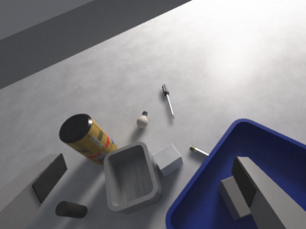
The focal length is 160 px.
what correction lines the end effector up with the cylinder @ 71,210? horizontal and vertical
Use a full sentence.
Move 0.155 m left and 0.205 m down to align with the cylinder @ 71,210.
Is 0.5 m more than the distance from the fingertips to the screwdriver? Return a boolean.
true
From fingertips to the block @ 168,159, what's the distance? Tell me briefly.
Something like 0.221 m.
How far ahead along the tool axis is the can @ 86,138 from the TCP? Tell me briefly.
The can @ 86,138: 0.170 m.
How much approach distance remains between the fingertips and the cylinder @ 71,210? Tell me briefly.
It's 0.105 m.
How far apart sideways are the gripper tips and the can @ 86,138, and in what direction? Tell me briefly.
0.133 m left to line up with the can @ 86,138.
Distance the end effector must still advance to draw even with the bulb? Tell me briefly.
The bulb is 0.280 m ahead.
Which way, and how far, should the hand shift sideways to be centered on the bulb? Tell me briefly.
From here, 0.044 m left.
